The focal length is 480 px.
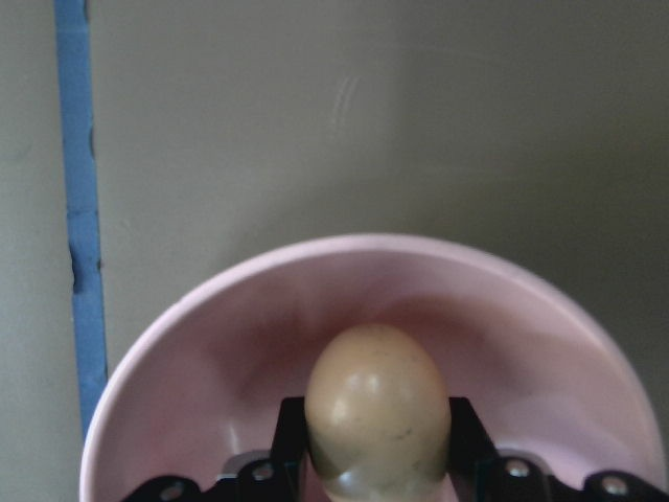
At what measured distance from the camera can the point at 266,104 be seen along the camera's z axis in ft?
0.477

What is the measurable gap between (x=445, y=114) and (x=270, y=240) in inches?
2.60

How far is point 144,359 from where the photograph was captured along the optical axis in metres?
0.105

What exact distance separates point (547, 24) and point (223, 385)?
0.142m

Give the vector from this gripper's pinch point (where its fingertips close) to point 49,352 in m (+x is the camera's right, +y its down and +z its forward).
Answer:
(-0.109, -0.024, 0.001)

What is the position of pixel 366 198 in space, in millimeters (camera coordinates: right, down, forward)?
(8, -16, 150)

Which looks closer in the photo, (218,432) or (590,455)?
(590,455)

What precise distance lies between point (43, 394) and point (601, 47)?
21.0 cm

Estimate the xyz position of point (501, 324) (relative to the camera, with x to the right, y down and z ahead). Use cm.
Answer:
(4.3, 2.0, 12.8)

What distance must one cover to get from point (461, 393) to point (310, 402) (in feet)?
0.181

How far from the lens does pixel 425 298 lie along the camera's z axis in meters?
0.135

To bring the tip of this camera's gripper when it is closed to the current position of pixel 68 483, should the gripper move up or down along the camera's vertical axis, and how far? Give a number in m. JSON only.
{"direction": "down", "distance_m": 0.025}

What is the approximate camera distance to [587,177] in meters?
0.149

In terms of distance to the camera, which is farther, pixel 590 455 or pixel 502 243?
pixel 502 243

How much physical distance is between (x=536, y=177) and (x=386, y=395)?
0.083 meters

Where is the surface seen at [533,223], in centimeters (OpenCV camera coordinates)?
(6.1, -0.8, 15.2)

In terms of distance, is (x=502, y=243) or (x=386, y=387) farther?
(x=502, y=243)

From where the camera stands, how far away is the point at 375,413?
114mm

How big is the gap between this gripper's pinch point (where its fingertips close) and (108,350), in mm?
92

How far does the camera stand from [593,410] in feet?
0.393

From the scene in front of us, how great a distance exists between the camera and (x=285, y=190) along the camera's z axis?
149mm

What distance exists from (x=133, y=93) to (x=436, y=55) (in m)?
0.091

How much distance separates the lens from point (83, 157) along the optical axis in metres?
0.149

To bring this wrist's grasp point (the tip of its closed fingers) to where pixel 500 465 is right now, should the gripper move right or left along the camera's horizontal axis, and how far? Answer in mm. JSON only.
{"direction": "right", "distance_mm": 26}

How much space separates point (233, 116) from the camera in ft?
0.480
